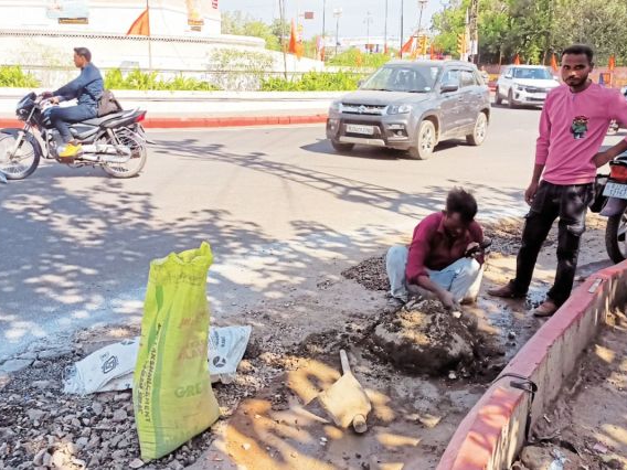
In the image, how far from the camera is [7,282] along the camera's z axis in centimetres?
466

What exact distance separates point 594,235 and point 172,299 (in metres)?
5.39

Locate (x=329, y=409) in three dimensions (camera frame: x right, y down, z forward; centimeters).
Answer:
(8, 83, 301)

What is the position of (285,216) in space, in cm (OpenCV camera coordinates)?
(-31, -20, 690)

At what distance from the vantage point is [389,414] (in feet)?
10.3

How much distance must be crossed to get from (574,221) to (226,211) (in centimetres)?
391

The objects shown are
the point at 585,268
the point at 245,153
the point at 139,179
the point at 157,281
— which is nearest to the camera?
the point at 157,281

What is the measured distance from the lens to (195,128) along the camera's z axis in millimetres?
15205

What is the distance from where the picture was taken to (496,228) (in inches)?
262

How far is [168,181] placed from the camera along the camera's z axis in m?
8.50

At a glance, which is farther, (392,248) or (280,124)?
(280,124)

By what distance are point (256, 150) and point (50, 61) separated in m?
11.5

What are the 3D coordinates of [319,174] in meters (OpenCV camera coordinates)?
(0.09, -0.89, 9.33)

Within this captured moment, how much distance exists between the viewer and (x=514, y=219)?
7.04 metres

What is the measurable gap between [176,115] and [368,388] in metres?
14.3

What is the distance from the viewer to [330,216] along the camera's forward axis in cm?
696

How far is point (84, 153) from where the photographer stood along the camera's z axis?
8.26 metres

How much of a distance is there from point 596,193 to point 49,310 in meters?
4.41

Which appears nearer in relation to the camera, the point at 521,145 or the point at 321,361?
the point at 321,361

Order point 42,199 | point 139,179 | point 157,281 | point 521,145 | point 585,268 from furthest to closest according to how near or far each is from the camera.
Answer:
point 521,145, point 139,179, point 42,199, point 585,268, point 157,281

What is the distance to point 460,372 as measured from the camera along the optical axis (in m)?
3.58

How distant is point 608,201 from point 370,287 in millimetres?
2230

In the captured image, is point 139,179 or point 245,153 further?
point 245,153
